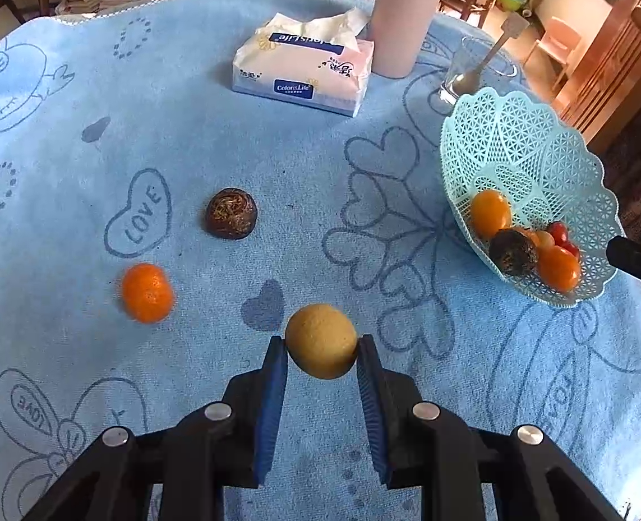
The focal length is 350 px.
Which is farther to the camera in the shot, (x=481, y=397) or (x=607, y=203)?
(x=607, y=203)

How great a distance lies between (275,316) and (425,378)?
0.115m

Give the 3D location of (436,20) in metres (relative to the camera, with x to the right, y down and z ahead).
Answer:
(0.172, -0.356, 0.401)

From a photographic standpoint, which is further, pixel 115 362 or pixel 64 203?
pixel 64 203

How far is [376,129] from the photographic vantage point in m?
0.310

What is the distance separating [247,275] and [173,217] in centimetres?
7.8

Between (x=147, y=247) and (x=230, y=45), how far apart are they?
265 mm

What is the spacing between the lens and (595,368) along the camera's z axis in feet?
0.776

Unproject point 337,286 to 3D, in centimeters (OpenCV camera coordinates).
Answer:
(1.3, 1.9, 24.9)

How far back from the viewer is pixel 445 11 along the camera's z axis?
2.190m

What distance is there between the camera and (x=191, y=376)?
0.210 metres

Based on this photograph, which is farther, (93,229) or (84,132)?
(84,132)

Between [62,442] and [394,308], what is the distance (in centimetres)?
27.0

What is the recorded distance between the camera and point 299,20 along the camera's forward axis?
1.210ft

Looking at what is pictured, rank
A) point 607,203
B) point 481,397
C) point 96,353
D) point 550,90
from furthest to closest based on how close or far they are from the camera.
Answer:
point 550,90
point 607,203
point 481,397
point 96,353

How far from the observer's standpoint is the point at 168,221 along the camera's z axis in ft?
0.830

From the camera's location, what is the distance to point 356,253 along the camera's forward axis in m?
0.261

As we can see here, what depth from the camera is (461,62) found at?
30.7 centimetres

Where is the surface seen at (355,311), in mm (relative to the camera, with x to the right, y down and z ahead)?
(25, 36, 244)

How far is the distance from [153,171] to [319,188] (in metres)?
0.144

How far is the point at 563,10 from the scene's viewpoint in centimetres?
215.5

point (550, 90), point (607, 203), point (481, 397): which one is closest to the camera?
point (481, 397)

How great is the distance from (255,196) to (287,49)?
0.147 metres
